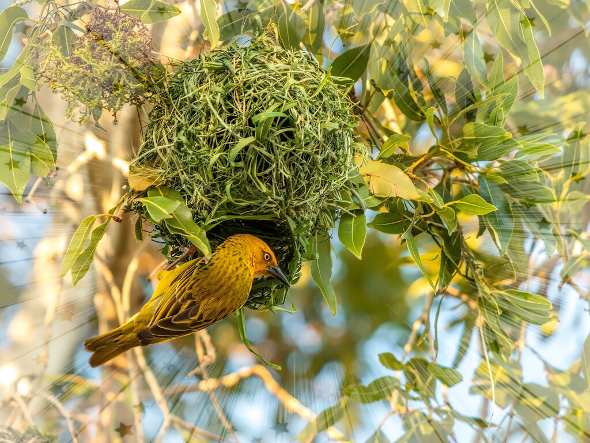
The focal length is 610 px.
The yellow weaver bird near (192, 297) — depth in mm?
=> 362 mm
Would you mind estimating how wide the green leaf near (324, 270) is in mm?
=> 14 mm
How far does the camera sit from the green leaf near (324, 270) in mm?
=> 438 mm
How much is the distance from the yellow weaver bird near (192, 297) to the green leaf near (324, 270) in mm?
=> 112 mm
